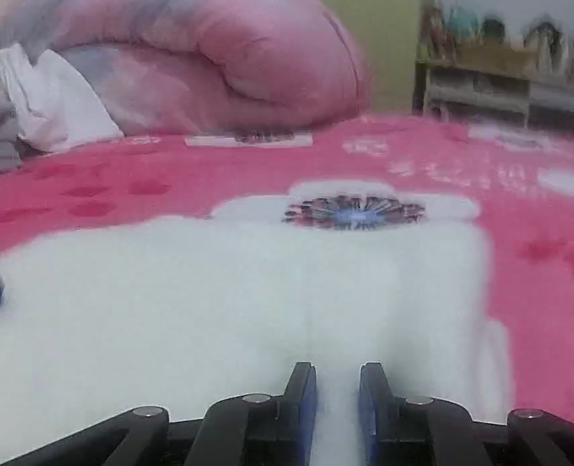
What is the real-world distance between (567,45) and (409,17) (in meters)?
0.807

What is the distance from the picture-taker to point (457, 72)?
208.8 centimetres

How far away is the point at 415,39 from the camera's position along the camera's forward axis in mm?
2090

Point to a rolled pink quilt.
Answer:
(210, 43)

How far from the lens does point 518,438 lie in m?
0.073

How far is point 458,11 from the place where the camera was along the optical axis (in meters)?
2.250

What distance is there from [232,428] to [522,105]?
227.4cm

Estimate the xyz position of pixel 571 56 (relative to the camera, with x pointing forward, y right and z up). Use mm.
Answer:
(1954, 1294, 849)

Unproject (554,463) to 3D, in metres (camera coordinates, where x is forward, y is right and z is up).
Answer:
(0.061, 0.039, -0.034)

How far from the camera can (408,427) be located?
3.50 inches

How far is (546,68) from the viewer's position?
1984mm

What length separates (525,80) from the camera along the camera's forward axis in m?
1.972

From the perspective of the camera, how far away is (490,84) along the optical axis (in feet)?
6.689
